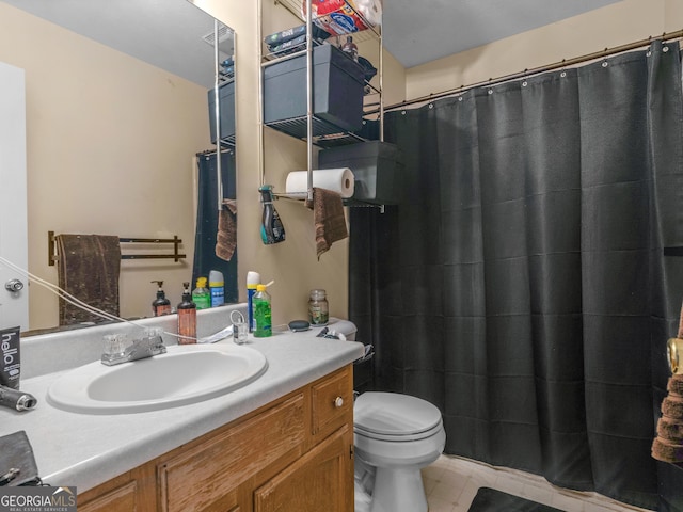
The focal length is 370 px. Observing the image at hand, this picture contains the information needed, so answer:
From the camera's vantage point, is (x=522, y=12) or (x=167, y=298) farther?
(x=522, y=12)

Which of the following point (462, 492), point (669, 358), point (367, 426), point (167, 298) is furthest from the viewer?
point (462, 492)

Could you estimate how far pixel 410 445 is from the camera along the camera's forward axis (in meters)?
1.35

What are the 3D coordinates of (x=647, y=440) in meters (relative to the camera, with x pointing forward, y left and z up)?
(1.52, -1.27, -0.76)

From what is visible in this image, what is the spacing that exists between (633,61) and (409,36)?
109 cm

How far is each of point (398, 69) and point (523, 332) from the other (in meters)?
1.73

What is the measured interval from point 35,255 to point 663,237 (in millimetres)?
2043

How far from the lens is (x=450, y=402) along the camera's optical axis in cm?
190

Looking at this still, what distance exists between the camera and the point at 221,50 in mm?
1342

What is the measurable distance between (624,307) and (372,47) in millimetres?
1815

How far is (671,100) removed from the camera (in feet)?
4.64

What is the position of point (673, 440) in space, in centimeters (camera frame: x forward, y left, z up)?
(69, -63, -35)

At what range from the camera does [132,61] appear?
1.07 meters

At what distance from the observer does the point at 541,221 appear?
1674 mm

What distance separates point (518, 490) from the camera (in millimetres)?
1687

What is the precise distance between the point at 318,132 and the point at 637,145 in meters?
1.32

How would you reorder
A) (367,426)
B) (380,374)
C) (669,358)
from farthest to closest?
(380,374) → (367,426) → (669,358)

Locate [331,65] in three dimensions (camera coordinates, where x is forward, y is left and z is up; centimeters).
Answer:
(130, 4, 68)

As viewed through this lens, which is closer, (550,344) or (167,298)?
(167,298)

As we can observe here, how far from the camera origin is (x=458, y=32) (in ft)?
6.66

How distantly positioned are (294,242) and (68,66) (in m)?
0.93

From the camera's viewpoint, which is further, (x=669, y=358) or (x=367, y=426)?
(x=367, y=426)

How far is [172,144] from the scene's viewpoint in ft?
3.86
